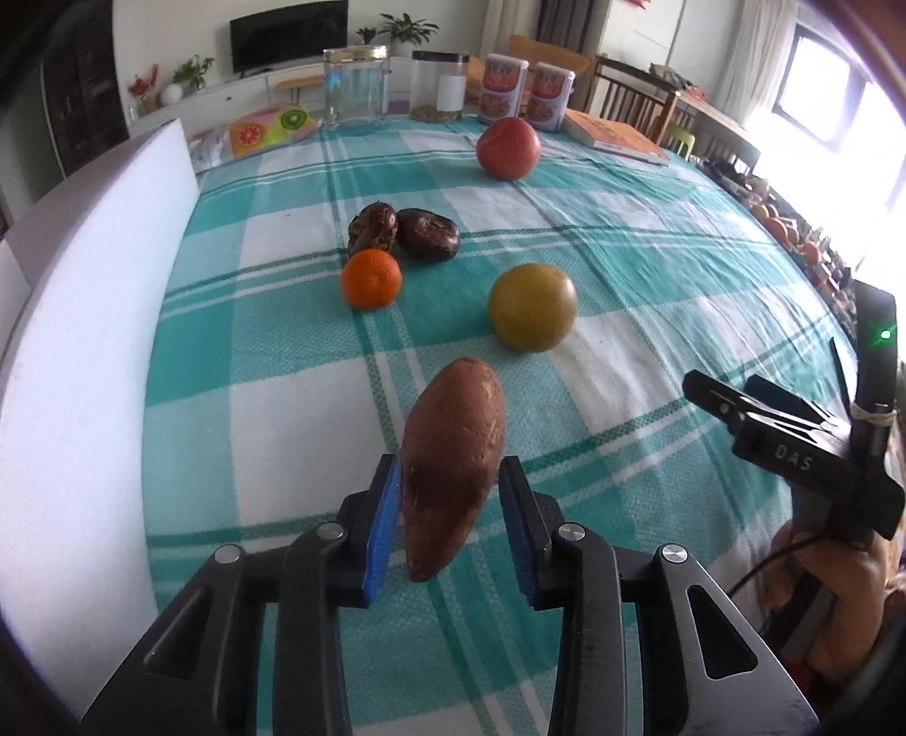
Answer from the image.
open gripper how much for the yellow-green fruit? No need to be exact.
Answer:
approximately 48 millimetres
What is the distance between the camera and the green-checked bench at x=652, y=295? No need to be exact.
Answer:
approximately 245 millimetres
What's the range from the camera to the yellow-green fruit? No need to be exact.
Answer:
approximately 167 millimetres
